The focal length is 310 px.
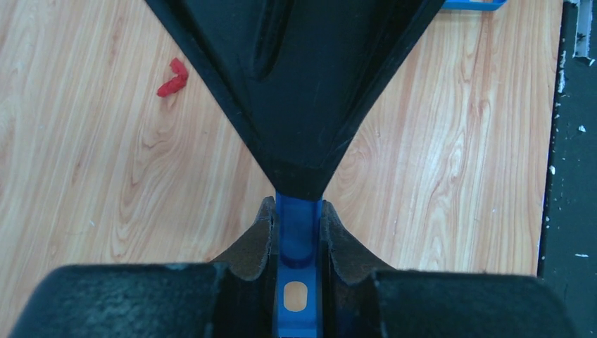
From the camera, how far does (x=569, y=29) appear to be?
271 millimetres

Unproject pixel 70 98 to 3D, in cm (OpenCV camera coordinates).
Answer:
(-25.4, -8.0, 32.7)

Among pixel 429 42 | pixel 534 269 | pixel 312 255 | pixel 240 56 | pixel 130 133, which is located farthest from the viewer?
pixel 130 133

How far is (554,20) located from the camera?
275mm

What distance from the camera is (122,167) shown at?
0.308 meters

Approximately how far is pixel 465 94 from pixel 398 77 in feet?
0.202

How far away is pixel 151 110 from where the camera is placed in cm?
31.3

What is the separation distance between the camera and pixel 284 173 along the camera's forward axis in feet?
0.265

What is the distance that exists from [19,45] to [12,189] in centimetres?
16.6

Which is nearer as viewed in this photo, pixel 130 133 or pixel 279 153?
pixel 279 153

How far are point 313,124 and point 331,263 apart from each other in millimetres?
35

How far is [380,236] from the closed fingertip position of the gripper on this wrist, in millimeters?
142

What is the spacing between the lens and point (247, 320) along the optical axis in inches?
2.14

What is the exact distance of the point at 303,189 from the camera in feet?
0.280

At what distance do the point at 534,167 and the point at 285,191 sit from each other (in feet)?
0.878

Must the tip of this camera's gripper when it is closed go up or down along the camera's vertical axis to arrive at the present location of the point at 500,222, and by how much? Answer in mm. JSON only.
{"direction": "down", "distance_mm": 25}

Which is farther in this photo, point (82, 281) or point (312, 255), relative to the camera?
point (312, 255)

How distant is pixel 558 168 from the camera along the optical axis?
0.255 metres

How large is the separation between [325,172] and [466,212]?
8.96 inches

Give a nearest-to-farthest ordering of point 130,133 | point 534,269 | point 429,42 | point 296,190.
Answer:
point 296,190 < point 534,269 < point 429,42 < point 130,133

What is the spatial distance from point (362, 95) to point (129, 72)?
1.107ft

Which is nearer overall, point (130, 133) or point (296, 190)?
point (296, 190)

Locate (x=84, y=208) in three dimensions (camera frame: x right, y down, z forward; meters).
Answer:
(-0.223, 0.038, 0.306)

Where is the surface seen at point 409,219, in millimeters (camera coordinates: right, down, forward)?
(92, 42, 266)

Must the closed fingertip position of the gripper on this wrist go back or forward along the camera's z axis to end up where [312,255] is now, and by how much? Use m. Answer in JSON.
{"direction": "back", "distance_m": 0.039}

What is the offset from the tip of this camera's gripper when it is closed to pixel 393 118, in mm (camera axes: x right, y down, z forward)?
(84, -67, 131)

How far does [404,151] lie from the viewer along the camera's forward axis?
10.82 inches
